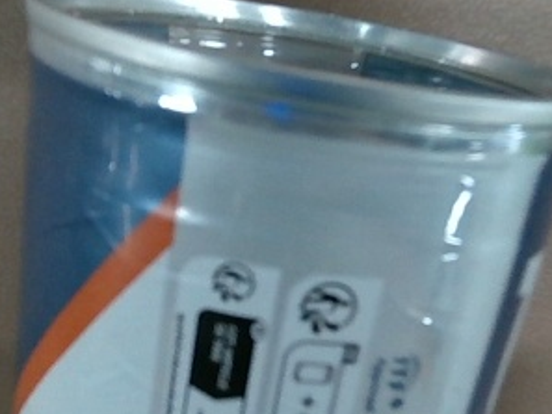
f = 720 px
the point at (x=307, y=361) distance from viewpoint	9 centimetres
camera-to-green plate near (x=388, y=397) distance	not in view
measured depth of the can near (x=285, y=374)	9 centimetres
